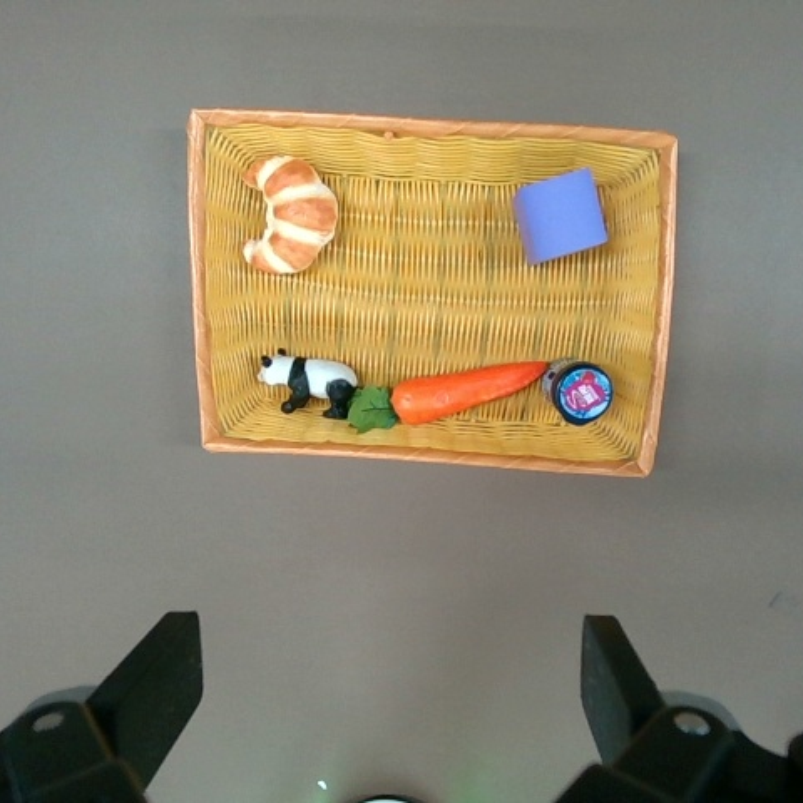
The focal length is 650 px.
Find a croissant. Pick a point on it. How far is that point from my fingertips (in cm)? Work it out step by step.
Where the fingertips would meet: pixel (391, 653), depth ≈ 16.4 cm
Croissant: pixel (301, 204), depth ≈ 53.9 cm
Ahead = object depth − fingertip depth = 53.9 − 16.4 = 37.5 cm
Right of the fingertips ≈ -9.8 cm
Down from the fingertips ≈ -23.2 cm
Total distance = √(ahead² + right² + down²) = √(37.5² + (-9.8)² + (-23.2)²) = 45.2 cm
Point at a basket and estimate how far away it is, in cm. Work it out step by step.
Location: (424, 285)
Edge pixels: (193, 280), (669, 304)
Size in the image = √((669 − 193)² + (304 − 280)²) = 477 px
True size ≈ 39.5 cm
Distance from the camera = focal length × true size / size in the image = 650 × 39.5 / 477 = 53.8 cm
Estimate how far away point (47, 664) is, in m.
0.678
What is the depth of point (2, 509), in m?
0.650
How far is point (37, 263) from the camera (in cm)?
60.7
